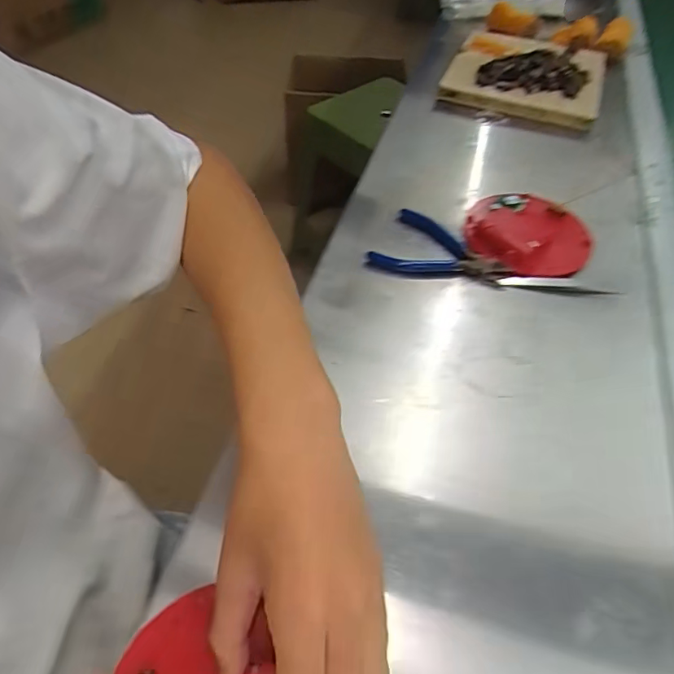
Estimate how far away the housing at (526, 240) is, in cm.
48.9
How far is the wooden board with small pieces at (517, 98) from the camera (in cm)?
69.8
